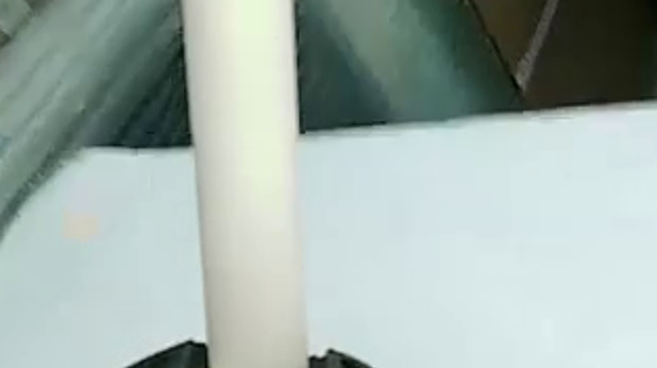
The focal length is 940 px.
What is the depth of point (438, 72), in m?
1.172
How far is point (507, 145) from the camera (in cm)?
49.7
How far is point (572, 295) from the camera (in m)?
0.411
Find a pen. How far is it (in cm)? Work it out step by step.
Location: (237, 111)
Endpoints: (203, 272), (301, 267)
Size in pixels = √((301 − 203)² + (272 − 267)²) = 98 px
Physical size ≈ 1.3 cm
Depth = focal length × physical size / size in pixels = 940 × 1.3 / 98 = 12.5 cm
